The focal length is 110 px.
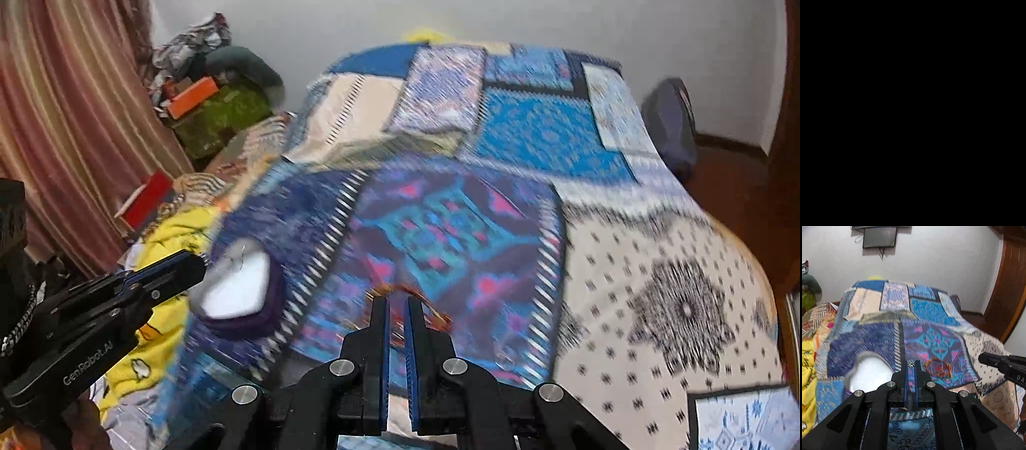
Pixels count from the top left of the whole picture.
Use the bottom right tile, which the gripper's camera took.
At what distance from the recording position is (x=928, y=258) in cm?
112.2

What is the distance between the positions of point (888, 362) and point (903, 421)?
137mm

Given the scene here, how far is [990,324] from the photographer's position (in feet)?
5.637

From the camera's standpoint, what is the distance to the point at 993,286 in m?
1.464

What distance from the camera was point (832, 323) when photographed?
0.435 m

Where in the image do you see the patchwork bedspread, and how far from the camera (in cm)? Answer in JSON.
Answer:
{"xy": [880, 346], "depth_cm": 26.1}

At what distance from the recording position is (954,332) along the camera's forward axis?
37.0 cm

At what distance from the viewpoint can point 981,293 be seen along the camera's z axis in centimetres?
163.6

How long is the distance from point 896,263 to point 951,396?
1.461 m

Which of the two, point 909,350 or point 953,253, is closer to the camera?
point 909,350

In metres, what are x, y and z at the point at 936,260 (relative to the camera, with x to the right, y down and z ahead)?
(0.317, -1.071, 1.149)

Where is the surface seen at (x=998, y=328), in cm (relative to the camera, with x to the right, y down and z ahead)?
(157.9, -16.3, 150.0)

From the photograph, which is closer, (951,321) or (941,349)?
(941,349)

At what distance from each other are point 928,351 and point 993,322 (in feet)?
6.752

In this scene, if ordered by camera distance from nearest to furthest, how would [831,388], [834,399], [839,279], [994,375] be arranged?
[834,399] → [831,388] → [994,375] → [839,279]

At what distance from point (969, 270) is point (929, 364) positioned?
1.790 meters

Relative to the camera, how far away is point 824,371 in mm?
198

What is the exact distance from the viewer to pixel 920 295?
0.679 meters
